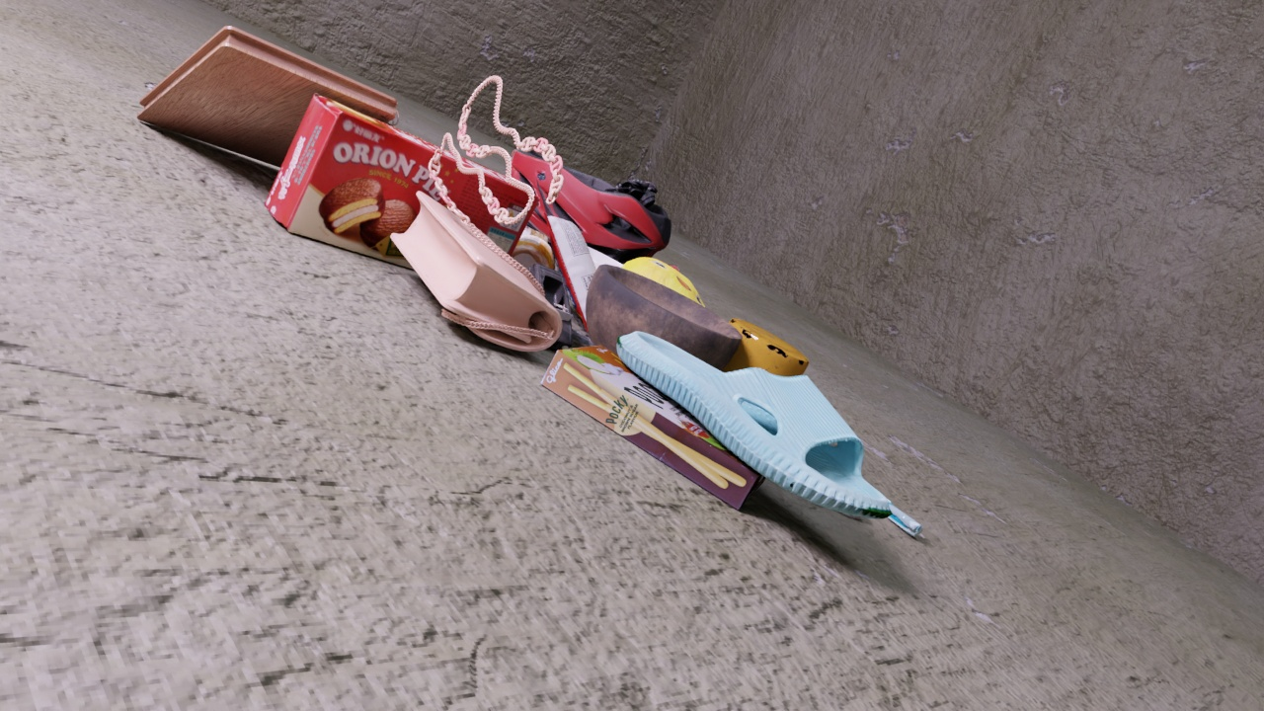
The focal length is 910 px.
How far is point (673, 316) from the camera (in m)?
0.88
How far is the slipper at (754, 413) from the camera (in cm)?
73.4
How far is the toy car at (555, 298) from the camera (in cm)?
86.5
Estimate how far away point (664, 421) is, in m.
0.73
